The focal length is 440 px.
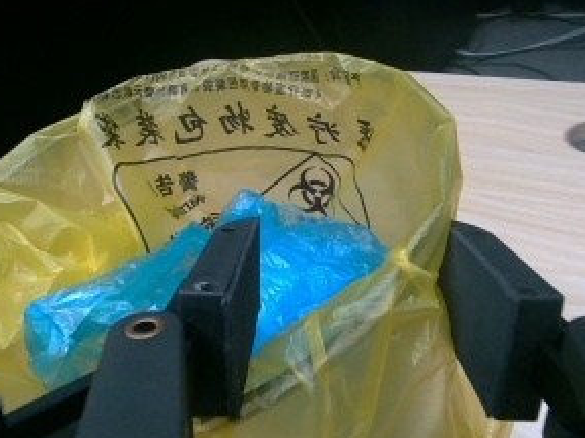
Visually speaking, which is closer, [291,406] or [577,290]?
[291,406]

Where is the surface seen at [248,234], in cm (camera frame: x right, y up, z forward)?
(-0.9, -0.3, 9.3)

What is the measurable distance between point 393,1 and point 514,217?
1.39 meters

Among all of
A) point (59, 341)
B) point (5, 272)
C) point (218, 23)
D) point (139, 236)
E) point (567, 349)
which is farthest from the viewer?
point (218, 23)

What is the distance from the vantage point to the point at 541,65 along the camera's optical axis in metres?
1.70

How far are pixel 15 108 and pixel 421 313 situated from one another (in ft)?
3.83

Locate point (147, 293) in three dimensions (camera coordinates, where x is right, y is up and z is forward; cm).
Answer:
(-4.1, -2.1, 12.5)

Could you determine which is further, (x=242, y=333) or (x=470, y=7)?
(x=470, y=7)

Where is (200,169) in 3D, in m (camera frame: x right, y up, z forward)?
(-0.040, 0.022, 0.192)

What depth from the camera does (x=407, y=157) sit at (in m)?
0.15

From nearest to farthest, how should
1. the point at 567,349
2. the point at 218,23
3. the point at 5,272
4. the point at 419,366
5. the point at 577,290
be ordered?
the point at 567,349 < the point at 419,366 < the point at 5,272 < the point at 577,290 < the point at 218,23

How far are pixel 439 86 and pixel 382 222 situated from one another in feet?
1.12

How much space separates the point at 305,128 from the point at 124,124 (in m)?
0.07

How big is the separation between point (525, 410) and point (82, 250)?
16.1cm

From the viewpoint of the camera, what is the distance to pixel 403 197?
0.15m

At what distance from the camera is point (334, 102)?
170mm

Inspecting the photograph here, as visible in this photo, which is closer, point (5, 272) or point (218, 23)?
point (5, 272)

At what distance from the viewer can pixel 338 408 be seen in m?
0.08

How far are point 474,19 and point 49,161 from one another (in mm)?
2129

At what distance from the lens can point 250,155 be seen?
0.19 metres

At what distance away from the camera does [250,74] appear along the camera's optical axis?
0.18 m

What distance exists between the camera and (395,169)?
0.16 meters

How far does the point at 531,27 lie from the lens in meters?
1.95
